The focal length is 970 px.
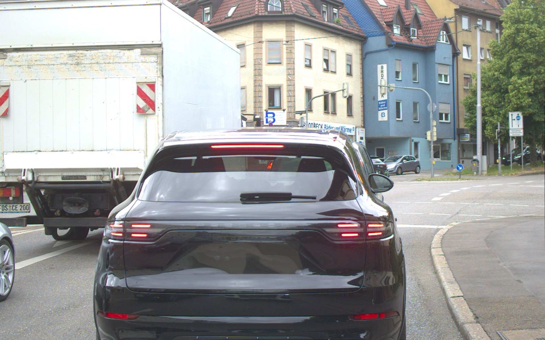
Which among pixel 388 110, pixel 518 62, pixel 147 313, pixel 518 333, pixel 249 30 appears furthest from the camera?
pixel 388 110

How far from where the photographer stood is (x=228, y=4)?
73810 millimetres

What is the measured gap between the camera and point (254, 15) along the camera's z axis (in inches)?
2743

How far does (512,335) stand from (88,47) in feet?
25.7

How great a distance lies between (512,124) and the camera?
63.9 m

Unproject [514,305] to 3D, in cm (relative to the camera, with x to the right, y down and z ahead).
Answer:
(217, 123, 864)

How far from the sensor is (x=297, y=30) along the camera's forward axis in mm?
69131

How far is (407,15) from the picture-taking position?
7900cm

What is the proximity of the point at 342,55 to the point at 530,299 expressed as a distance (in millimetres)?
66455

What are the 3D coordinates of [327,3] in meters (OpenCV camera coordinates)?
(4.30, -12.20, 73.21)

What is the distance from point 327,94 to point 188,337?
6745cm

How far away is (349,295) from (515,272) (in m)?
5.58

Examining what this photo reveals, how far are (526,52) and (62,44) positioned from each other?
2156 inches

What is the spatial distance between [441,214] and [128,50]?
10728mm

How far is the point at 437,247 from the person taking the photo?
14.1m

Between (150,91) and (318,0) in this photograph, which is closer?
(150,91)

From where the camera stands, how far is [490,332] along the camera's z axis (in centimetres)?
764

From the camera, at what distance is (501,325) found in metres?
7.93

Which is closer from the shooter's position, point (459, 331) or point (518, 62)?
point (459, 331)

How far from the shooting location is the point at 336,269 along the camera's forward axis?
5.56 metres

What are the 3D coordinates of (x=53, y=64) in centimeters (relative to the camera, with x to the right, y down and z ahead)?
(-299, -140, 1338)

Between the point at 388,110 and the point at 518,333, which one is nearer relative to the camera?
the point at 518,333

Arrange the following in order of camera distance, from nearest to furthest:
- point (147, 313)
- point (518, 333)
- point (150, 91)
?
point (147, 313) < point (518, 333) < point (150, 91)
